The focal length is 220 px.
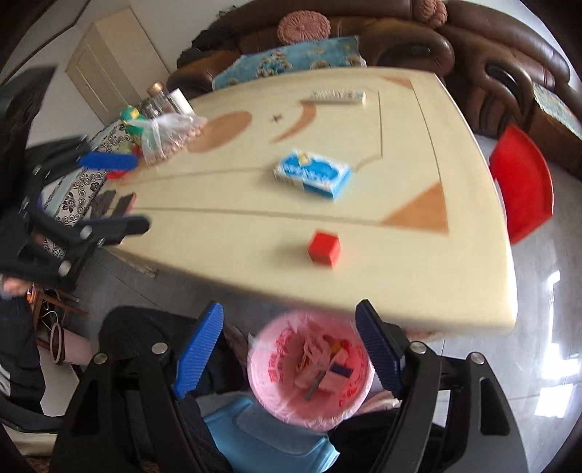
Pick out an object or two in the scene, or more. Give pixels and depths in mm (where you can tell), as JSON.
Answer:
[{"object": "remote control", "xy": [338, 96], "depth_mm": 440}, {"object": "clear plastic bag", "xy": [171, 136]}, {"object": "cream worktop", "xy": [226, 233], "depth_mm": 347}, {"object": "red cube", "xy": [324, 249], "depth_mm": 250}, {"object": "blue-and-white carton", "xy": [313, 177], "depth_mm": 321}, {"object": "pink-lined bin", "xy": [276, 393], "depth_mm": 430}]

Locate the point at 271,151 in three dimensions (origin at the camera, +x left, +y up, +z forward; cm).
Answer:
(3.4, 18.9, 41.8)

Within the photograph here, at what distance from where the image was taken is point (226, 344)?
582 mm

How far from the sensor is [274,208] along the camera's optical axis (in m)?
0.34

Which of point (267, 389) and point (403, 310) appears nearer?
point (403, 310)

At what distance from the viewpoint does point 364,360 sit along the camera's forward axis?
393mm

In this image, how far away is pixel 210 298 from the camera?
0.84 metres

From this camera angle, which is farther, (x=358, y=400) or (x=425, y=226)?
(x=358, y=400)

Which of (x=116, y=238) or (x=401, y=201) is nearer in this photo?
(x=116, y=238)

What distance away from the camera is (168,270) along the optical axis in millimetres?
367

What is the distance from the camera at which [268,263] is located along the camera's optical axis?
0.30 meters

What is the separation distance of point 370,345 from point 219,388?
0.51 metres

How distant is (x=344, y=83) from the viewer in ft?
1.67

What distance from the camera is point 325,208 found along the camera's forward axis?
315 millimetres

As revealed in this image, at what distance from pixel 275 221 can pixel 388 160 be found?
214 millimetres

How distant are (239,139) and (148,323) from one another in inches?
17.58

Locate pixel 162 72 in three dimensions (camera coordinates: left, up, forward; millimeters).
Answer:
(1532, 2106, 1773)

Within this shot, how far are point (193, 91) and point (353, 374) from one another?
1826 millimetres
